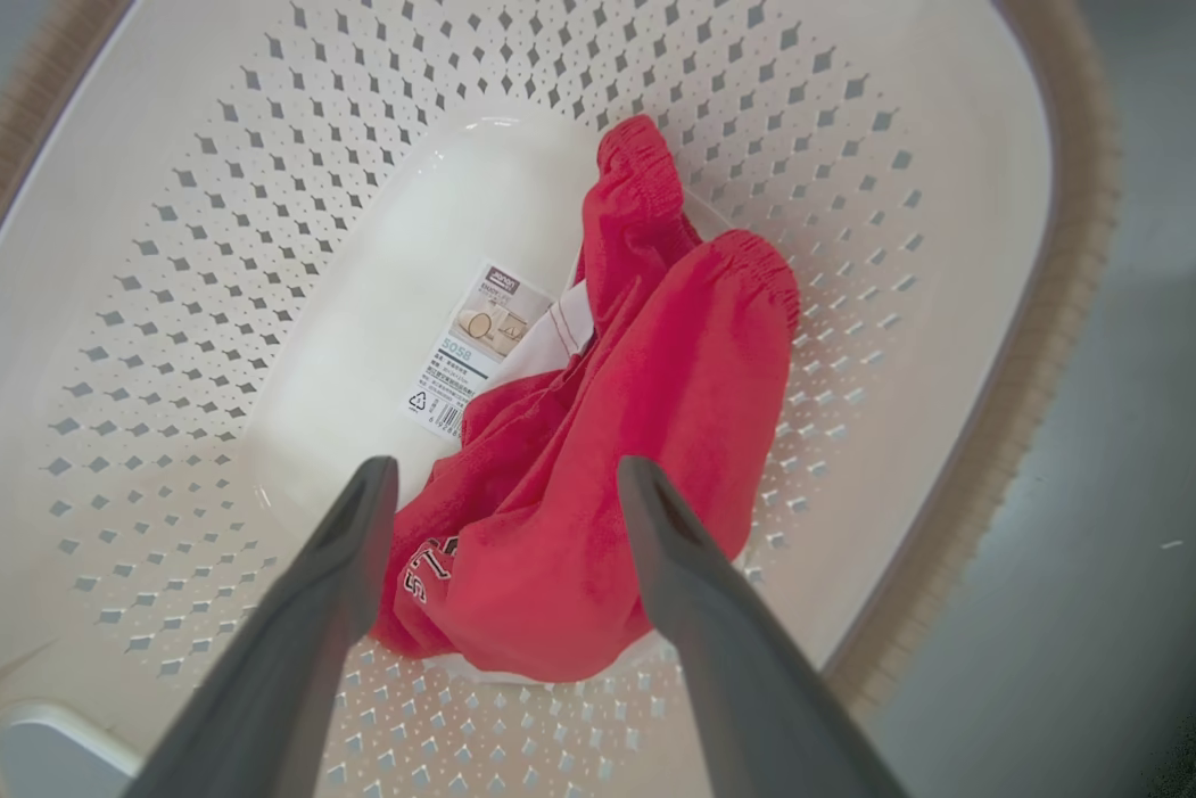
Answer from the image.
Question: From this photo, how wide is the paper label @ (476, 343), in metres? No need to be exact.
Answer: Roughly 0.03 metres

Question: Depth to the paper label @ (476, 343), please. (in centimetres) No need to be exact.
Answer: Roughly 28 centimetres

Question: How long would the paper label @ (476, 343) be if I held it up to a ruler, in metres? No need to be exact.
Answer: Roughly 0.09 metres

